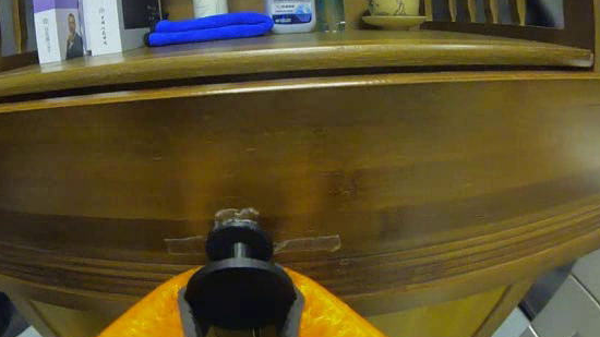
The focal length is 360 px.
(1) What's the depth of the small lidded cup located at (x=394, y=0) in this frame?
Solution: about 39.1 centimetres
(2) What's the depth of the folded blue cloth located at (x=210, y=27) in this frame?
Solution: about 33.7 centimetres
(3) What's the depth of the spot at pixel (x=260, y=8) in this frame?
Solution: about 47.4 centimetres
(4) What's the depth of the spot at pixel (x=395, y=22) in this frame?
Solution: about 40.6 centimetres
